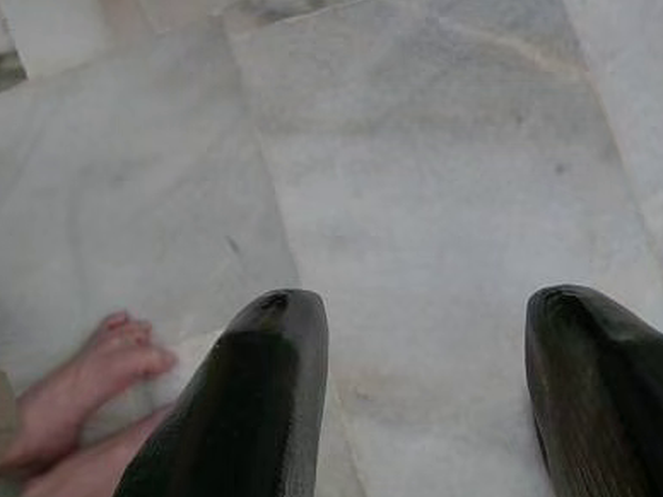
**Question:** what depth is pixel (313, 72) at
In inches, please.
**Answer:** ~28.0 in

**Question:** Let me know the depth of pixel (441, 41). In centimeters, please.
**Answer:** ~67.9 cm

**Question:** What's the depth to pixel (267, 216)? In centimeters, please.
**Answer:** ~70.6 cm

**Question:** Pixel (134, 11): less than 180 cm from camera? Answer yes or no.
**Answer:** yes

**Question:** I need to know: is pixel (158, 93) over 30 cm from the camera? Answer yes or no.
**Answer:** yes

